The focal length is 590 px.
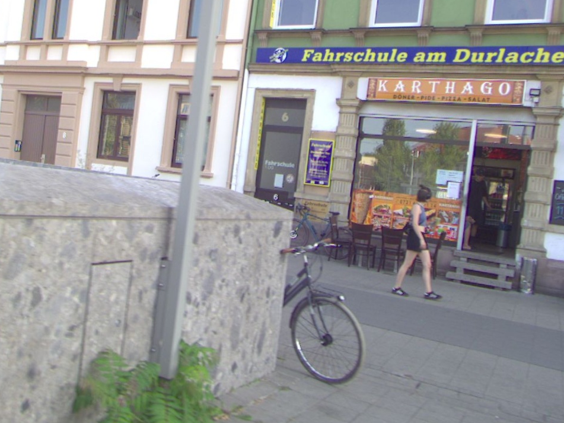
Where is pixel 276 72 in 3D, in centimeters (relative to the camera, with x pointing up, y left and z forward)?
(317, 17, 1384)

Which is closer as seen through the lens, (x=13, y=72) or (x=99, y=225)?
(x=99, y=225)

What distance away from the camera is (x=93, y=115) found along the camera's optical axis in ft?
52.8

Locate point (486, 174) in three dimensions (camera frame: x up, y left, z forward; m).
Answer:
(0.84, -4.58, 14.13)

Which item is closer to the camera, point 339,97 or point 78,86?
point 339,97

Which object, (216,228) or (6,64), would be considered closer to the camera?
(216,228)

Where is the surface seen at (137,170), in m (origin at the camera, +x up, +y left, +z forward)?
(1.07, 3.93, 15.48)

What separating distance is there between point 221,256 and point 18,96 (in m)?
16.0

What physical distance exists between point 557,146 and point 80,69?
468 inches

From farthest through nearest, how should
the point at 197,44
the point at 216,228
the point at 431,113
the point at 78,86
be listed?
the point at 78,86 → the point at 431,113 → the point at 216,228 → the point at 197,44

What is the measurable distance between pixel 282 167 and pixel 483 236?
621 centimetres

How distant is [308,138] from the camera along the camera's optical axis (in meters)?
13.6

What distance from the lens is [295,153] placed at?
14.0 metres

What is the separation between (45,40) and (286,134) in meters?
8.33

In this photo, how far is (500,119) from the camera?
1228cm

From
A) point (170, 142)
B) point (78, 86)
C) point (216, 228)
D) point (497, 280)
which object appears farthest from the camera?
point (78, 86)

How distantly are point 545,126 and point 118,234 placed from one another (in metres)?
10.7

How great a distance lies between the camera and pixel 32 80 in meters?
16.9

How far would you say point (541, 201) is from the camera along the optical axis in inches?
462

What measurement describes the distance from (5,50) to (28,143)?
10.1 ft

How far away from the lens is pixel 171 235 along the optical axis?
3.21 m

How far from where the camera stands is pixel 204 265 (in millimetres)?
3586

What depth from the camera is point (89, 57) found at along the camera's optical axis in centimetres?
1618
